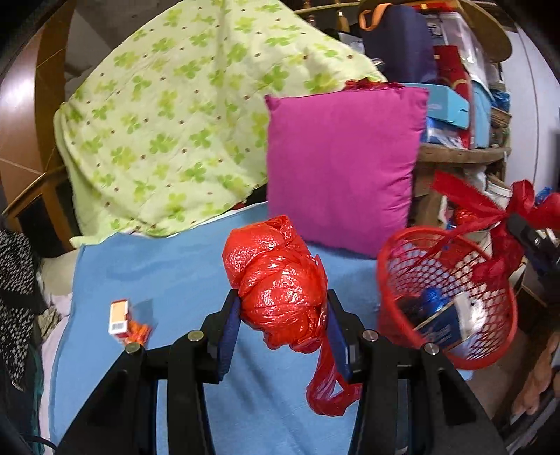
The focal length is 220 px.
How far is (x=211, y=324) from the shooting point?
0.276 feet

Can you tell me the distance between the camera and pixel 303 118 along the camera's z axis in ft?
1.339

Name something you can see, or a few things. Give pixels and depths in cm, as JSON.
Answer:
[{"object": "light blue sheet", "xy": [182, 266], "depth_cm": 52.4}, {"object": "green clover-print quilt", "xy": [175, 116], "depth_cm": 77.7}, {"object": "crumpled orange wrapper", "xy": [140, 331], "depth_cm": 33.5}, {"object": "magenta cushion", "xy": [343, 161], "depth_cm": 37.4}, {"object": "orange-and-white carton", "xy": [119, 317], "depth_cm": 32.9}]

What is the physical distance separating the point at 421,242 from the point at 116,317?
0.589 m

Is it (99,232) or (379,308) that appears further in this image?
(99,232)

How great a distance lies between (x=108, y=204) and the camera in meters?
0.775

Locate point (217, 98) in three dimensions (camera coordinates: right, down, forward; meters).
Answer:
(-0.281, -0.640, 0.788)

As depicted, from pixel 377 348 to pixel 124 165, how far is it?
1067 millimetres

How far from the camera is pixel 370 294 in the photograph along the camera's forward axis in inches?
14.74

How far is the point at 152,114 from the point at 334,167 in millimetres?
881

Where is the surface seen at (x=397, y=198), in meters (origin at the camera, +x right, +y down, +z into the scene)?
(0.220, -0.079, 0.354)

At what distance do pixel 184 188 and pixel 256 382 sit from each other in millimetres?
804

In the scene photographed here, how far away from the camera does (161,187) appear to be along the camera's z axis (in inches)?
31.79

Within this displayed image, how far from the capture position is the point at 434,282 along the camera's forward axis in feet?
1.051

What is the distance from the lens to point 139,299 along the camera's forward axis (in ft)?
1.420

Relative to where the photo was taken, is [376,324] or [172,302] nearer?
[376,324]

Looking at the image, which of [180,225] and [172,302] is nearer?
[172,302]

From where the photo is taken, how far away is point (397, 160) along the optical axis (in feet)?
1.064
